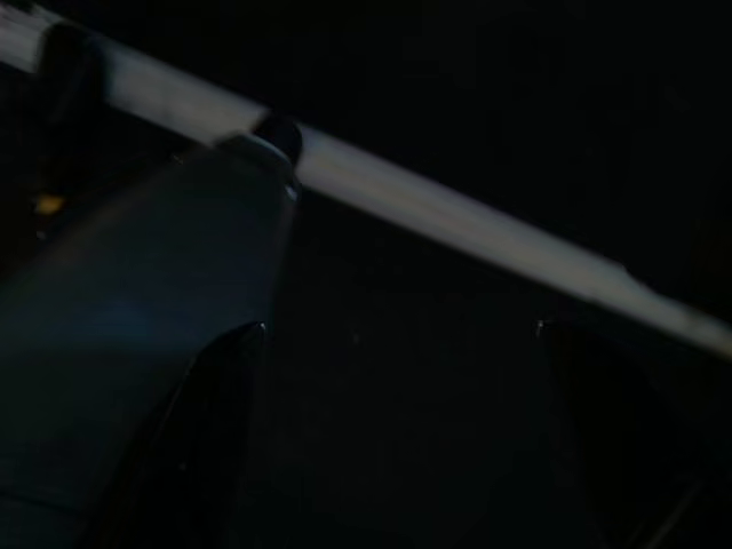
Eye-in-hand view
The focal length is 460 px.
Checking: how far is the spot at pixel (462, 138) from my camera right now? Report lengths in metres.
0.476 m.
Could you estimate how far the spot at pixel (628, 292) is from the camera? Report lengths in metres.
0.544 m.
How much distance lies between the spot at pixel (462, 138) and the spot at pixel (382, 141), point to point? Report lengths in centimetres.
8.3 cm.
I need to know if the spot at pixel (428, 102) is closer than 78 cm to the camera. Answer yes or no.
Yes.
